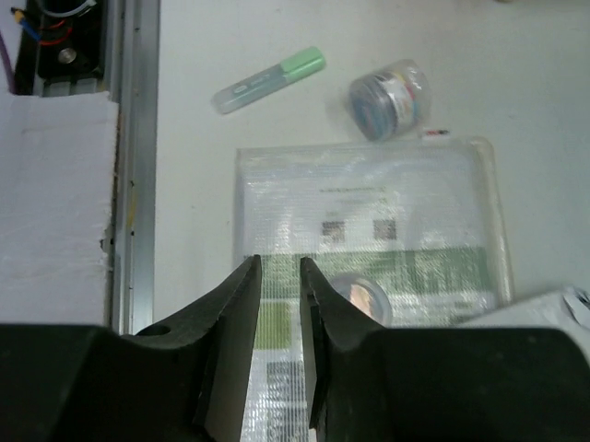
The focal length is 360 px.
Question: For the surface at x=298, y=33 and the surface at x=224, y=238, whose distance to the camera is larger?
[A] the surface at x=298, y=33
[B] the surface at x=224, y=238
Answer: [A]

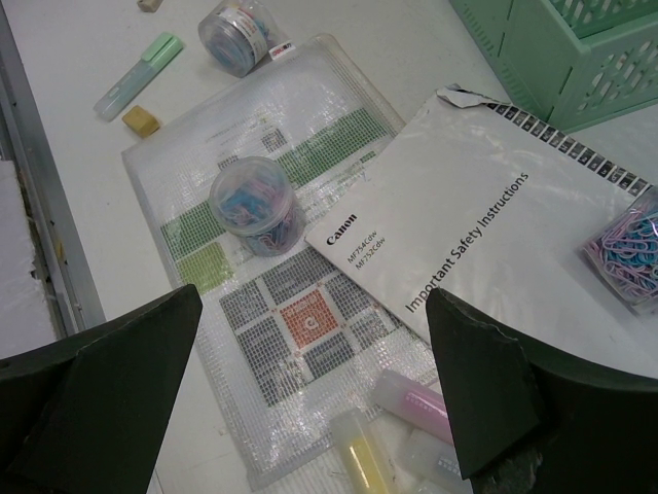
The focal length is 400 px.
Question: For the surface at x=589, y=69 and the surface at x=520, y=41, whose distance to the camera is larger?
[A] the surface at x=589, y=69
[B] the surface at x=520, y=41
Answer: [B]

